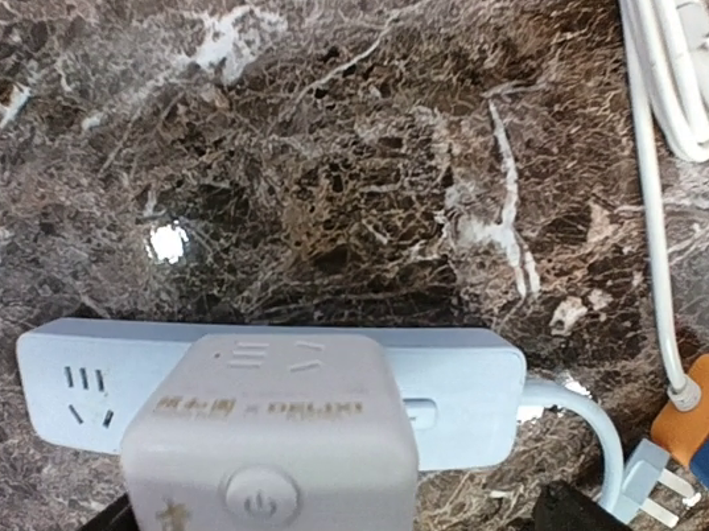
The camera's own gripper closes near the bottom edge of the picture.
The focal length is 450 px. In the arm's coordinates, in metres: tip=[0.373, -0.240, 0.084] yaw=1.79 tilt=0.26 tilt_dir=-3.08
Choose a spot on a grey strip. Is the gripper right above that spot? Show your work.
Grey strip: pixel (78, 394)
Where the gripper would land: (354, 516)
Gap right in the image ≈ -0.091 m
Gap up in the image ≈ 0.010 m
Image right, in the arm's axes = (cos(yaw), sin(yaw)) = (cos(1.79), sin(1.79)) = (-0.217, 0.976)
Image up, in the arm's axes = (-sin(yaw), cos(yaw)) = (-0.976, -0.217)
Move = gap right · image right + gap up · image up = -0.091 · (-0.217, 0.976) + 0.010 · (-0.976, -0.217) = (0.010, -0.091) m
Goal = tip + move = (0.373, -0.240) + (0.010, -0.091) = (0.383, -0.331) m
Length of the move = √(0.010² + (-0.091)²) = 0.092 m
Lined up (within 0.02 m)? 0.092 ≥ 0.02, so no
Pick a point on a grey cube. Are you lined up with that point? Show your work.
Grey cube: pixel (270, 466)
Where the gripper would land: (354, 516)
Gap right in the image ≈ -0.015 m
Gap up in the image ≈ 0.025 m
Image right, in the arm's axes = (cos(yaw), sin(yaw)) = (cos(1.79), sin(1.79)) = (-0.217, 0.976)
Image up, in the arm's axes = (-sin(yaw), cos(yaw)) = (-0.976, -0.217)
Move = gap right · image right + gap up · image up = -0.015 · (-0.217, 0.976) + 0.025 · (-0.976, -0.217) = (-0.021, -0.020) m
Goal = tip + move = (0.373, -0.240) + (-0.021, -0.020) = (0.352, -0.260) m
Length of the move = √((-0.021)² + (-0.020)²) = 0.029 m
Lined up (within 0.02 m)? 0.029 ≥ 0.02, so no
